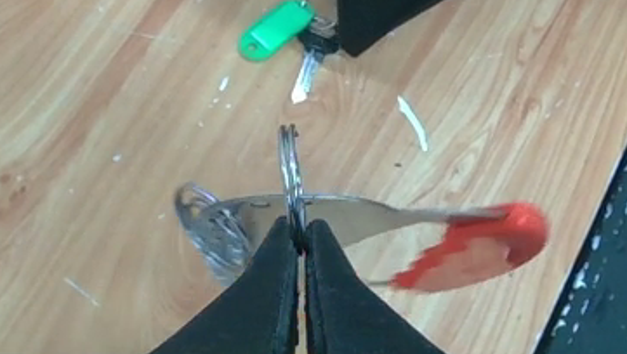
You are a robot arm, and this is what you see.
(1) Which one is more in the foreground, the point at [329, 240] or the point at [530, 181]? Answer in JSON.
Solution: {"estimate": "point at [329, 240]"}
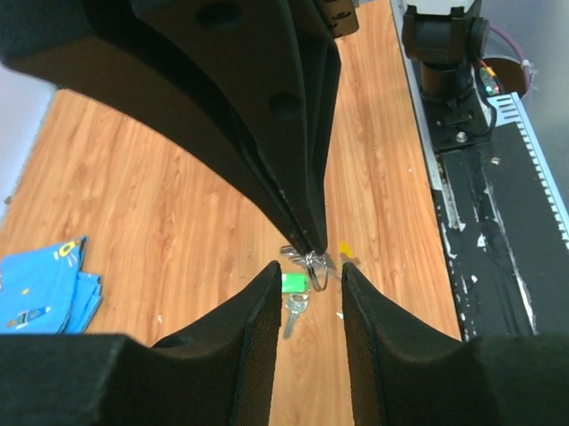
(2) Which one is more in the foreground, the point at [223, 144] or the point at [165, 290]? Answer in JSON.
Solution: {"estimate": "point at [223, 144]"}
